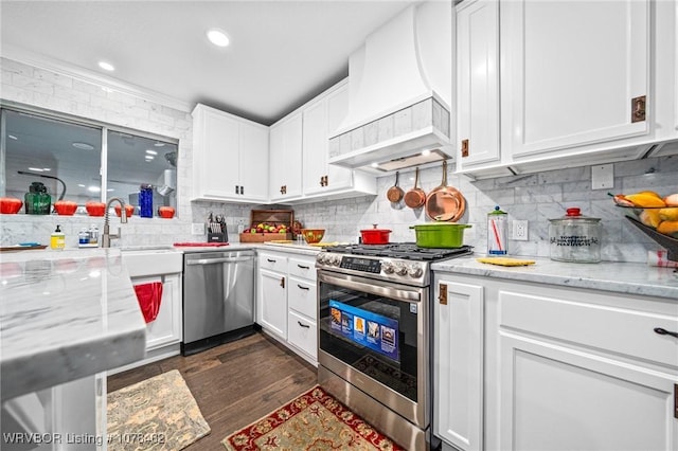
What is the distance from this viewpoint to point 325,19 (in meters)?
1.82

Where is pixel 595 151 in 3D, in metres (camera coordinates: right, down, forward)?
(1.14, -0.33, 1.17)

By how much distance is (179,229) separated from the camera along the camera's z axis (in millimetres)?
2947

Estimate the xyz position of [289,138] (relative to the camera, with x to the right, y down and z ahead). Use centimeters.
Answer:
(-56, -98, 297)

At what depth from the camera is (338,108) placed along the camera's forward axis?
241 centimetres

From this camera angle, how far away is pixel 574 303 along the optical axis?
953mm

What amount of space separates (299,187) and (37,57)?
239 cm

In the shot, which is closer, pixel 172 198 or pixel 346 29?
pixel 346 29

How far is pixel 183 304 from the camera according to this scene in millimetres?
2320

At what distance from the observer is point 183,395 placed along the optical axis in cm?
172

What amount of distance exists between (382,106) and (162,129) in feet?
8.09

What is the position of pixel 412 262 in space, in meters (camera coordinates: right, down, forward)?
(0.37, 0.19, 1.34)

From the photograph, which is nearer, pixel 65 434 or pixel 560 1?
pixel 65 434

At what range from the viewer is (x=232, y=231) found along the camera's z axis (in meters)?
3.30

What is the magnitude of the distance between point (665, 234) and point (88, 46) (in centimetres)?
368

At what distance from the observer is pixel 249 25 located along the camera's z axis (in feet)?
6.16

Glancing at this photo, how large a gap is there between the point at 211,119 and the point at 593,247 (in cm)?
334

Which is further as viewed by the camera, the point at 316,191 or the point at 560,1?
the point at 316,191

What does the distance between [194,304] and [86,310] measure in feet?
7.49

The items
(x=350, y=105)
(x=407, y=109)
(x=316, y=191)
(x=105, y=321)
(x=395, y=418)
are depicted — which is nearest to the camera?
(x=105, y=321)

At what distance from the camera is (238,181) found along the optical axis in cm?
309

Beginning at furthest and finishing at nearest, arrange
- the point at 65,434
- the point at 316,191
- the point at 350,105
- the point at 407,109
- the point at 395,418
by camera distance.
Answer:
the point at 316,191, the point at 350,105, the point at 407,109, the point at 395,418, the point at 65,434

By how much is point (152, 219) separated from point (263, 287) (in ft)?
4.60
